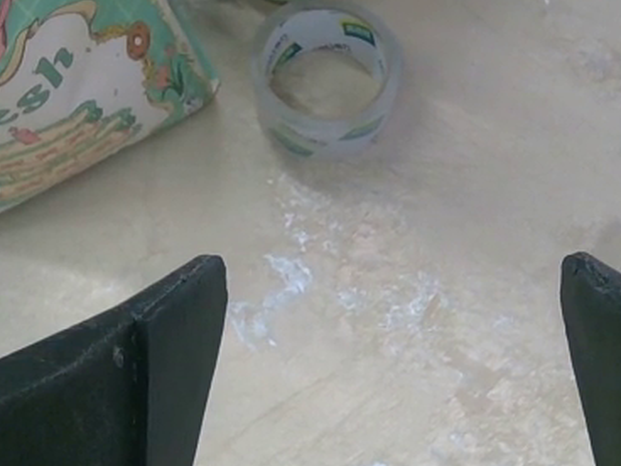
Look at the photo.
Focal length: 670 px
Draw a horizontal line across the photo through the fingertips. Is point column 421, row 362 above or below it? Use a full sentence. Point column 421, row 362 appears below the fingertips in the photo.
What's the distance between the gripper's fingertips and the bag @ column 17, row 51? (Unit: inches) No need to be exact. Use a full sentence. Right now, the bag is 8 inches from the gripper tips.
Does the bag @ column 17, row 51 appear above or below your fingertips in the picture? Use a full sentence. In the picture, the bag @ column 17, row 51 is above the fingertips.
